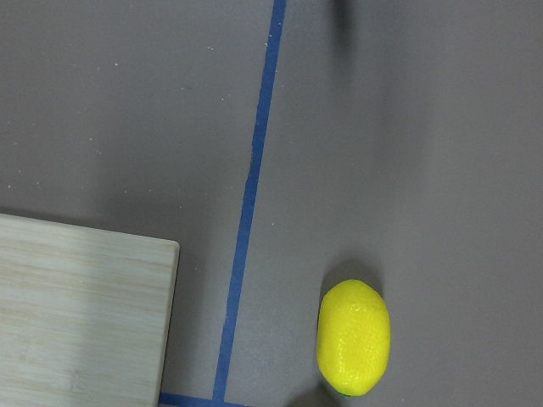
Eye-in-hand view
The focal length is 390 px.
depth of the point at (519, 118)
31.4 centimetres

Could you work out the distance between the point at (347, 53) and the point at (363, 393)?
26.0 centimetres

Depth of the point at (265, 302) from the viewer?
32.4 centimetres

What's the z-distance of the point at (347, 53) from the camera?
31.6 centimetres

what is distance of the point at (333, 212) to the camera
32.0 centimetres

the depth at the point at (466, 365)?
32.1 centimetres

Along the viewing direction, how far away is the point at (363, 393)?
28.4 centimetres

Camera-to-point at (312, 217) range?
32.1 centimetres

